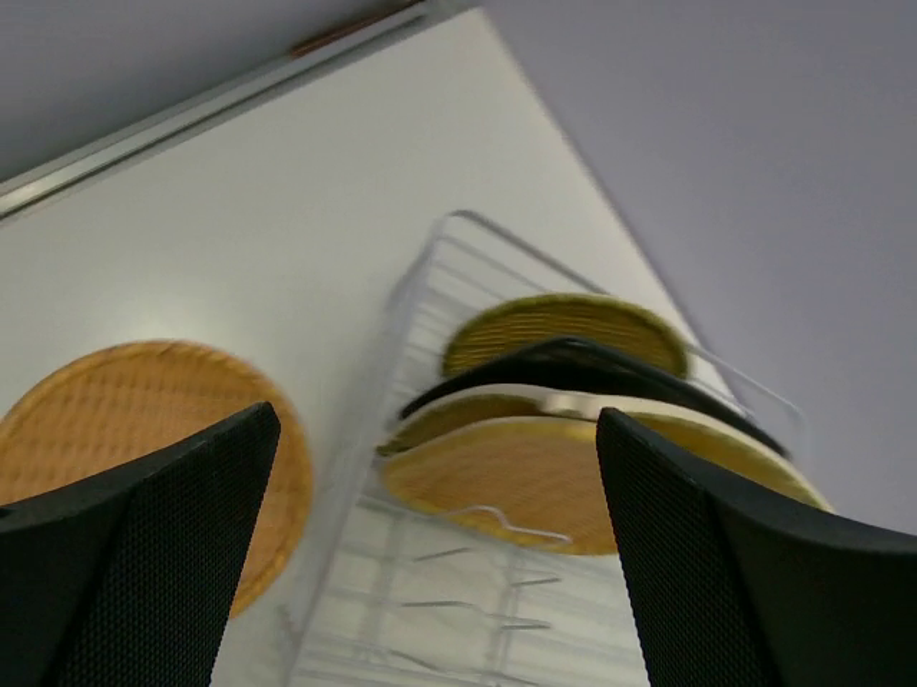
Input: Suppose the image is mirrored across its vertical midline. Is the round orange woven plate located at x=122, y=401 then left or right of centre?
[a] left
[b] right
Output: [b] right
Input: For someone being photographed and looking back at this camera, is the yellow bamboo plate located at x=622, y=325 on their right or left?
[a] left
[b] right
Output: [a] left
